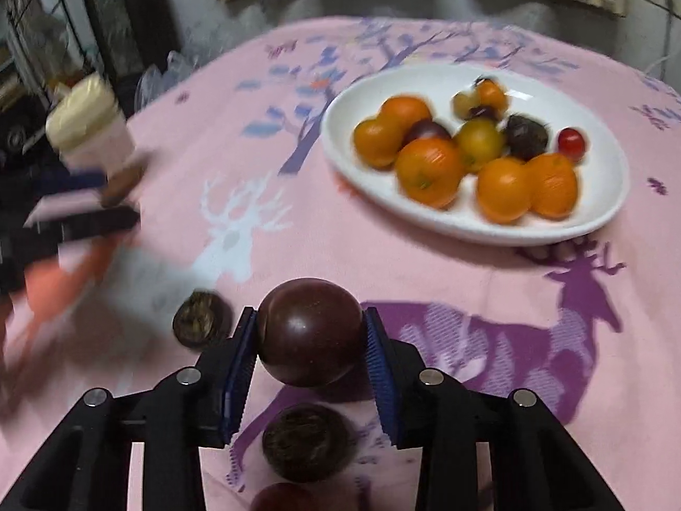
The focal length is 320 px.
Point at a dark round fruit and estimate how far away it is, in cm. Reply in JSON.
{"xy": [310, 331], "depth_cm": 9.7}
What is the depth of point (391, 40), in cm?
43.2
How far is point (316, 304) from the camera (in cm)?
10.1
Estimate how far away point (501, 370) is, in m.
0.126
